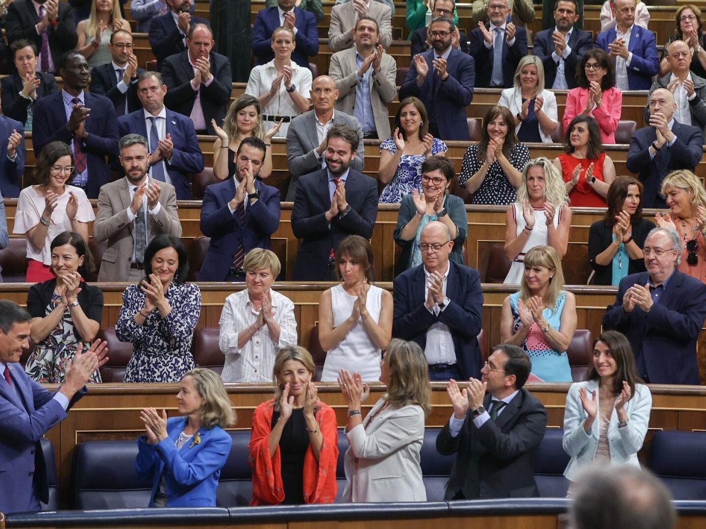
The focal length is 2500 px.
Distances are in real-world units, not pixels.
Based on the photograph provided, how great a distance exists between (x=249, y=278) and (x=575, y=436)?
1709 millimetres

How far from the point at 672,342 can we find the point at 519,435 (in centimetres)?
196

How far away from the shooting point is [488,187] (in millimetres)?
12285

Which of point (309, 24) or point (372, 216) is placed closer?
point (372, 216)

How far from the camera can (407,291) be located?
9.72 metres

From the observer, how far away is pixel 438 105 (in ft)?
45.5

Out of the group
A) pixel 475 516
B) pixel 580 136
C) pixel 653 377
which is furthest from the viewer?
pixel 580 136

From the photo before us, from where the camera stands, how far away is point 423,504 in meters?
7.25

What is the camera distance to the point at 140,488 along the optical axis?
27.1 feet

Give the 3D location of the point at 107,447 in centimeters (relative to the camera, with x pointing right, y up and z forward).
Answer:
(-81, -61, 824)

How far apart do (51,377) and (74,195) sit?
2013mm

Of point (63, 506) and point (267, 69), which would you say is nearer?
point (63, 506)

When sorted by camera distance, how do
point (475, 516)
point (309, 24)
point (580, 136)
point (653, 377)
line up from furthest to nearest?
point (309, 24), point (580, 136), point (653, 377), point (475, 516)

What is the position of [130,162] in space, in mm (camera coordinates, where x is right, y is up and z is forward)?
(-963, 442, 10783)

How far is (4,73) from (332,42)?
200 cm

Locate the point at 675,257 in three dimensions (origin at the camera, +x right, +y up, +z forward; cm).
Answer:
(125, 3, 971)

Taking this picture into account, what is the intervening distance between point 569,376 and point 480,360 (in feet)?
1.21

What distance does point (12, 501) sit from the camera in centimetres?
738

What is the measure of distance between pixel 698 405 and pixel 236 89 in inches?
247

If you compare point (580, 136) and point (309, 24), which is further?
point (309, 24)

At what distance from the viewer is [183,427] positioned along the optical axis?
306 inches

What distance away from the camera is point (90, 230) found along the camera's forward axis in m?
11.1

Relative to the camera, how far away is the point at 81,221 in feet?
35.4
